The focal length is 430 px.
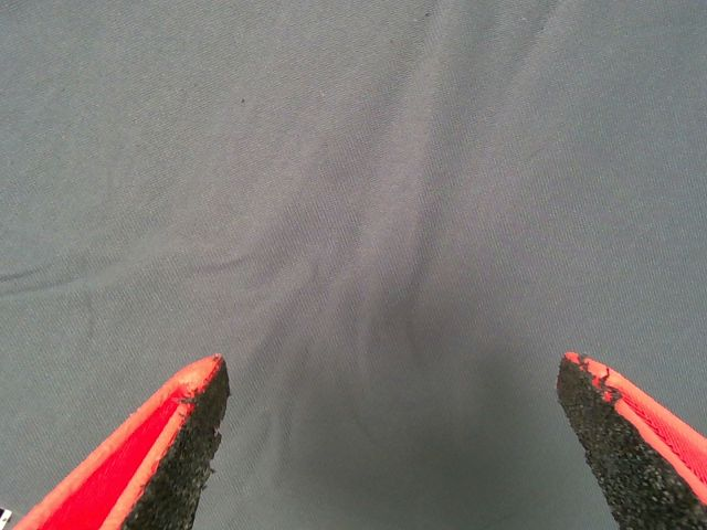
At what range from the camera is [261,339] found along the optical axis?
0.551 feet

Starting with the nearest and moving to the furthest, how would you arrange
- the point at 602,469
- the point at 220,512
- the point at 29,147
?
the point at 602,469, the point at 29,147, the point at 220,512

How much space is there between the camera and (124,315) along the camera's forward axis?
162 mm

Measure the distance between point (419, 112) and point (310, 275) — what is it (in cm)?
7.4

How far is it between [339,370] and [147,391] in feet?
0.251

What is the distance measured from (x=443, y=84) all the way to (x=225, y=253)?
104mm

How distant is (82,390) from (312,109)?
0.141 m

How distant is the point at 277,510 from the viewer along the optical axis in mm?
180

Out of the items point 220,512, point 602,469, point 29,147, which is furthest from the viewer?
point 220,512

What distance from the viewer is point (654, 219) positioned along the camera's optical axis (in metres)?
0.173

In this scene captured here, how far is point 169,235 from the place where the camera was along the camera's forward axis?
0.159m

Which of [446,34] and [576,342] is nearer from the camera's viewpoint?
[446,34]

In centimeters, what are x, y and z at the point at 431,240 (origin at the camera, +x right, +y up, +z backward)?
(2.9, 1.3, -16.7)

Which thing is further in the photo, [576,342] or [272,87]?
[576,342]

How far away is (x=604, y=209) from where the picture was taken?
17.1 centimetres

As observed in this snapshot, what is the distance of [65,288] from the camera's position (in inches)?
6.26

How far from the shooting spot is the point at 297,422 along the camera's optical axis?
0.175 m

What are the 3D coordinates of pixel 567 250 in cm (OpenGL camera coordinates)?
(8.6, 0.9, -17.2)

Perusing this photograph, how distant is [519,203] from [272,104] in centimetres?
10.2

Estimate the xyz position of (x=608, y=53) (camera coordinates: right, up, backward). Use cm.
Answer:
(9.7, 8.4, -16.2)

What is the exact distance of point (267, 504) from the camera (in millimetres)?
179

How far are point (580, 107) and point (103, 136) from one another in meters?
0.180
